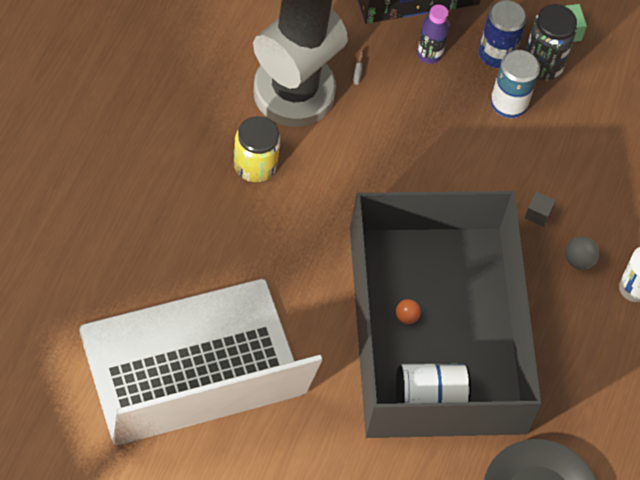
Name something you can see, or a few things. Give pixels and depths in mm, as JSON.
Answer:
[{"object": "bottle", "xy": [433, 35], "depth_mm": 3266}, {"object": "can", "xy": [433, 383], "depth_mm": 2952}]

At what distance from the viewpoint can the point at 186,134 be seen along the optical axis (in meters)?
3.227

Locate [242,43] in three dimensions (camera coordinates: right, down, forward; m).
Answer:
(-0.137, -0.347, 3.328)

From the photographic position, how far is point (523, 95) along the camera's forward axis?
3.233m

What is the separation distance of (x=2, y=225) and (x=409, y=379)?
2.381ft

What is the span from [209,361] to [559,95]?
0.815m

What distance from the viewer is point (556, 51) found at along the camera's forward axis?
128.26 inches

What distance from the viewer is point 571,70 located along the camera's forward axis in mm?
3357

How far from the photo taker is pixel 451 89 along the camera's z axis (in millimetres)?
3317

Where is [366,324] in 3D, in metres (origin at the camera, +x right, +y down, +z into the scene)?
(0.073, 0.132, 2.951)

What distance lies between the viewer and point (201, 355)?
3013 mm

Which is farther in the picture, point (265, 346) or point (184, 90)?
point (184, 90)

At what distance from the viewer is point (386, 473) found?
116.30 inches

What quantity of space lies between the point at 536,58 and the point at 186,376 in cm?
85.0

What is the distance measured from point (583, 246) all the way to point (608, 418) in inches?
11.47

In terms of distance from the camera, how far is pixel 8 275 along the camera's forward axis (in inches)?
120.81

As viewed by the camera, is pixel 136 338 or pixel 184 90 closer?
pixel 136 338
